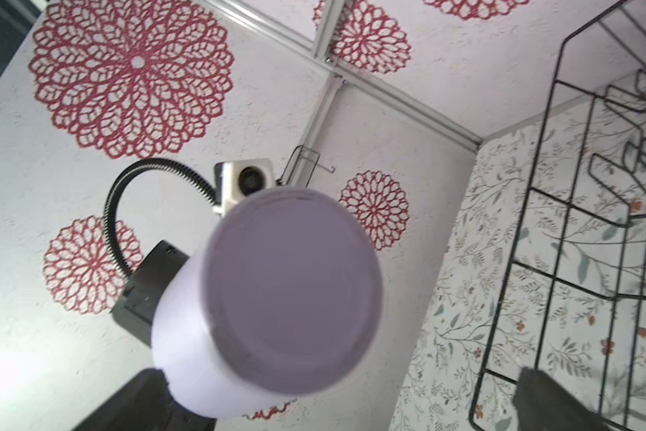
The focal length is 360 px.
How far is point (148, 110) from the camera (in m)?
0.749
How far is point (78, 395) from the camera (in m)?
0.658
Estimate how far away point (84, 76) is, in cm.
73.0
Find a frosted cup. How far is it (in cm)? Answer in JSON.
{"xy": [269, 308], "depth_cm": 10.5}
